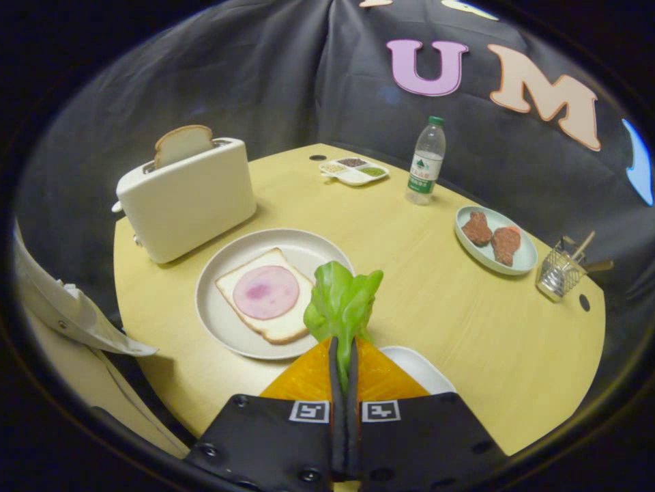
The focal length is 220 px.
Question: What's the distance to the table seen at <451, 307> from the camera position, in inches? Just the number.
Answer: 10.5

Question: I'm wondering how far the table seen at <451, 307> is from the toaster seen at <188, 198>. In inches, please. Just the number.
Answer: 16.5

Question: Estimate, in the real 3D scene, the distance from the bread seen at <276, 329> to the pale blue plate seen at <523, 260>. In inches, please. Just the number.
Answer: 18.0

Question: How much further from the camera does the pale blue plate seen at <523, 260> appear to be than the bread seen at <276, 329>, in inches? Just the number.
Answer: 3.7

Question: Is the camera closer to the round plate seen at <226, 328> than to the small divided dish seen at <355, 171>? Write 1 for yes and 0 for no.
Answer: 1

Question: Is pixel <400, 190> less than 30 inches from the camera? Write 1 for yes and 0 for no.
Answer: 1

